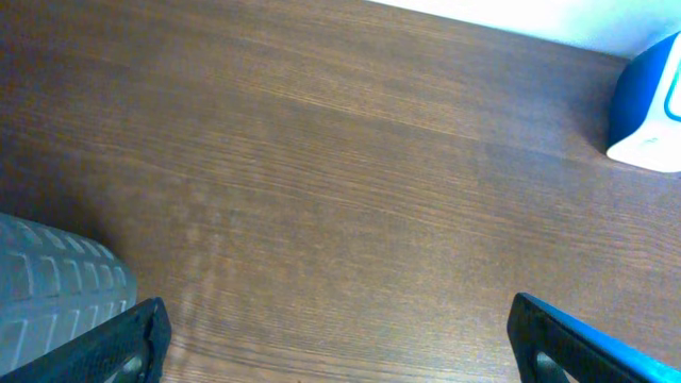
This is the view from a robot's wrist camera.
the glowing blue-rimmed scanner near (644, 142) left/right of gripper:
Right
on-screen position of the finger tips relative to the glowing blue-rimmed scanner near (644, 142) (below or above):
Below
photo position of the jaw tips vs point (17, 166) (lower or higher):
Lower
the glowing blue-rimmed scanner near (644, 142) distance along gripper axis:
0.272 m
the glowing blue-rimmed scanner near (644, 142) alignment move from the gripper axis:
Right by 0.314 m, down by 0.037 m
